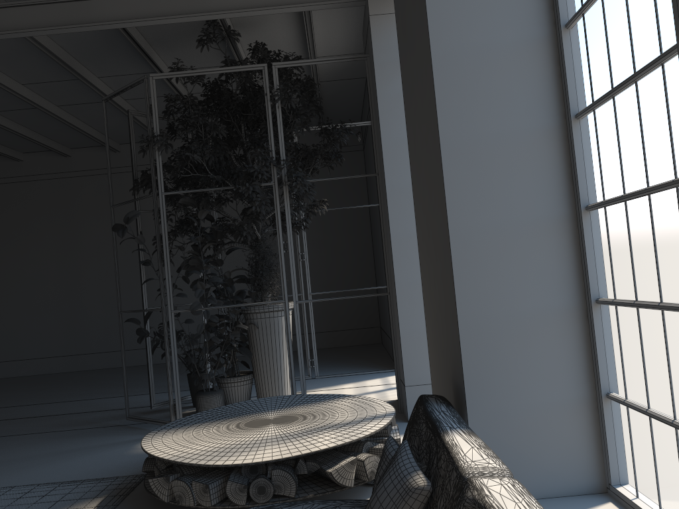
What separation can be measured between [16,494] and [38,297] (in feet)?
26.8

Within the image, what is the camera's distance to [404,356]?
16.8 ft

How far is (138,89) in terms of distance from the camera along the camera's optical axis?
8574mm

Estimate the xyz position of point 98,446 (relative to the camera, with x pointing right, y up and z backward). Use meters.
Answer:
(-2.16, -1.72, -5.27)

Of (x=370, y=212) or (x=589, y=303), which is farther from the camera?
(x=370, y=212)

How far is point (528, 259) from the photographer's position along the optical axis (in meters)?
2.44

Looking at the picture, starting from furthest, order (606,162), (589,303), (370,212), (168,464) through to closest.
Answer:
(370,212) → (168,464) → (589,303) → (606,162)

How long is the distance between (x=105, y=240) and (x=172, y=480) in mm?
9023

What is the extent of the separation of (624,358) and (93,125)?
32.5 ft

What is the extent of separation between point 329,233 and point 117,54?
17.3 ft

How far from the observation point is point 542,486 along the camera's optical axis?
7.86 feet

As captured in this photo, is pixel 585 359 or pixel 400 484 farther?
pixel 585 359

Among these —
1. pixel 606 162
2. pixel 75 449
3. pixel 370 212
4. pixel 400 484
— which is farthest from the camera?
pixel 370 212

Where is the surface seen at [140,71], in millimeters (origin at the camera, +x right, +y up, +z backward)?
(-2671, 2466, -7908)

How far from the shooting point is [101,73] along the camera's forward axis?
785cm

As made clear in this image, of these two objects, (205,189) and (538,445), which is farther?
(205,189)

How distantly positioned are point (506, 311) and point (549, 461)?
0.63 metres

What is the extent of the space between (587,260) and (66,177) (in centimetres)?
1119

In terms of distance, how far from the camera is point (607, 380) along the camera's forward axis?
2.36 m

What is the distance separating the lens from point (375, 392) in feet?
21.5

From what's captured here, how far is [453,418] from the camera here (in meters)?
2.23

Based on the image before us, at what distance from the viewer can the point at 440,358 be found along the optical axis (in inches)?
117

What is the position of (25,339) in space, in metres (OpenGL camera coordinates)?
(-6.06, -1.63, -11.35)
